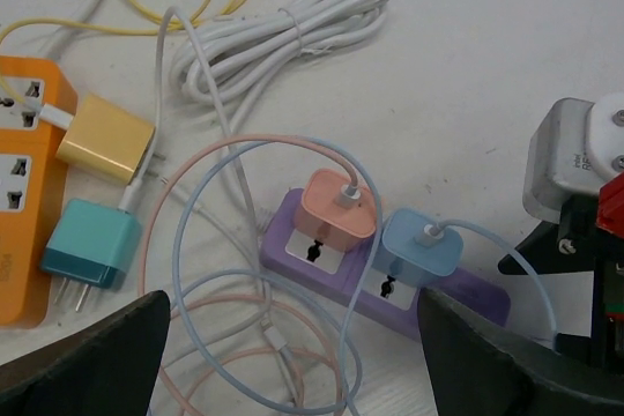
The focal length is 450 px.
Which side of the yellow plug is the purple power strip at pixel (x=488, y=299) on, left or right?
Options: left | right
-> right
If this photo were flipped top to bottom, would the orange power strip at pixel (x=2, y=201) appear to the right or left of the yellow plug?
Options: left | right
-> left
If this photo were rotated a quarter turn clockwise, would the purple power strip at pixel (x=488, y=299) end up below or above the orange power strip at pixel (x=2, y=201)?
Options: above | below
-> below
